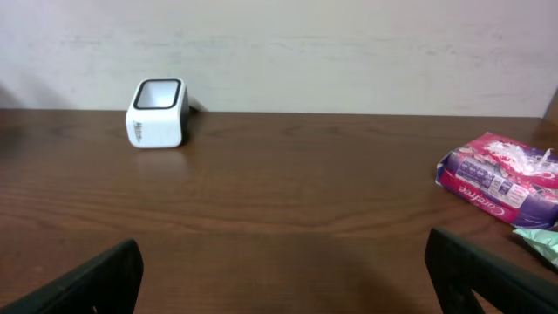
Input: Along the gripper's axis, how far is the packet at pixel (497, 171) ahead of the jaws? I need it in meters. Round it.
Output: 0.23 m.
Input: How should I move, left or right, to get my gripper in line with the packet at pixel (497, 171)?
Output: Right.
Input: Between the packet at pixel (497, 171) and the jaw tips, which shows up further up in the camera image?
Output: The packet at pixel (497, 171).
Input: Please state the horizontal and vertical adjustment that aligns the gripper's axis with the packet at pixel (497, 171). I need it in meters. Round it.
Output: 0.26 m to the right; 0.08 m down.
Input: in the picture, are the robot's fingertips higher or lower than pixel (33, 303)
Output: Higher.
